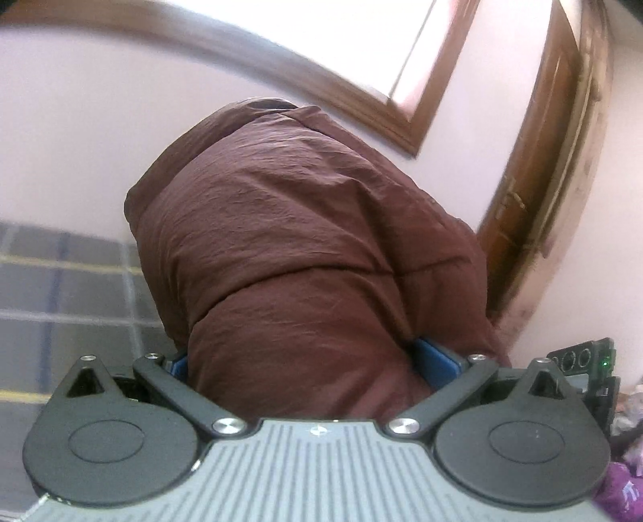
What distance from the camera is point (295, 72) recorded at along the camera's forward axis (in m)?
0.425

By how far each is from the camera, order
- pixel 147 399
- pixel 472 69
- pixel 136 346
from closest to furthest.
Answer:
pixel 147 399 < pixel 136 346 < pixel 472 69

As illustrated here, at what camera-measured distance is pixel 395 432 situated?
0.192 feet

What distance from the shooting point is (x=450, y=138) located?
0.733 m

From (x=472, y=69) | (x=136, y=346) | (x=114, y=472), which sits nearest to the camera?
(x=114, y=472)

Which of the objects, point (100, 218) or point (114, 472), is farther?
point (100, 218)

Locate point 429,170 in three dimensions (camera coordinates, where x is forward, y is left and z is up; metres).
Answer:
(0.733, -0.291, 0.272)

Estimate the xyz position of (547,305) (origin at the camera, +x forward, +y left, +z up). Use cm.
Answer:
(134.1, -128.6, -19.3)

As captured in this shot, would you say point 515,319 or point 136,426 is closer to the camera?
point 136,426

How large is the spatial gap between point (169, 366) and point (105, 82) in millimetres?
439

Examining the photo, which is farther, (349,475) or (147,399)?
(147,399)

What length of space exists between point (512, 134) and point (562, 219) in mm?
689

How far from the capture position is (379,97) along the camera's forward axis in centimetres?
59.5

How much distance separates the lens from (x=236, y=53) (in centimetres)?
36.2

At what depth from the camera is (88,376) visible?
0.072 metres

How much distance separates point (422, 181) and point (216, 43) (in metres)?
0.591

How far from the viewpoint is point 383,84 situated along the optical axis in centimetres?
60.2

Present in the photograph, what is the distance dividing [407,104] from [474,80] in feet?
1.059

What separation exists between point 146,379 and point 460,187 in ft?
3.212

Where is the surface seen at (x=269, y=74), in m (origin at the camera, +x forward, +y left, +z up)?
(0.408, 0.084, 0.322)

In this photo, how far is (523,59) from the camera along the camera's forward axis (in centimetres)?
75.7

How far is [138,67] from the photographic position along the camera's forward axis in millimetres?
297

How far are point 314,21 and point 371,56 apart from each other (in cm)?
16.5
